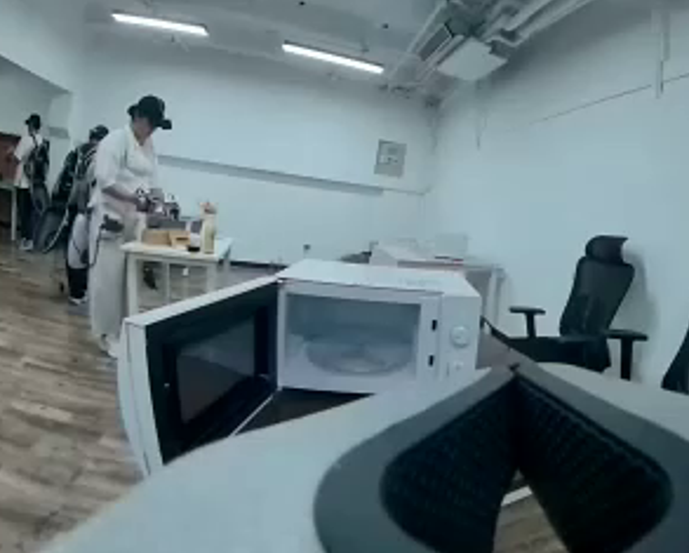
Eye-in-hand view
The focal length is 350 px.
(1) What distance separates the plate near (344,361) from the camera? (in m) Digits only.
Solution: 0.885
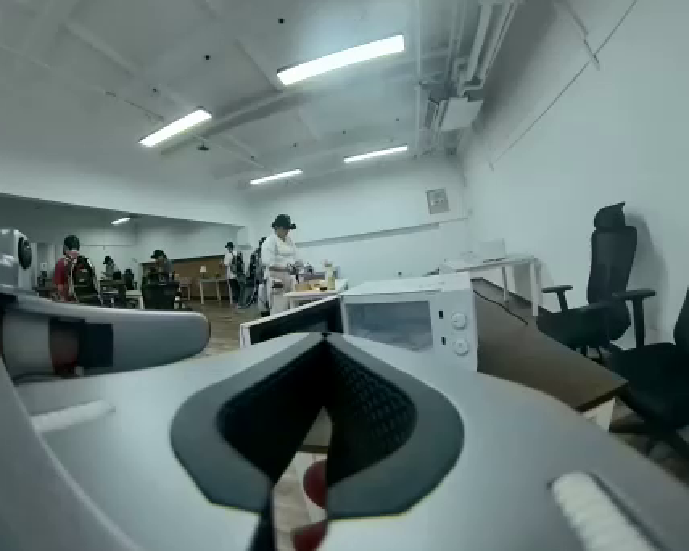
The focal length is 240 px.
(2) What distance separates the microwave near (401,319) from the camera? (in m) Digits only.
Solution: 1.005
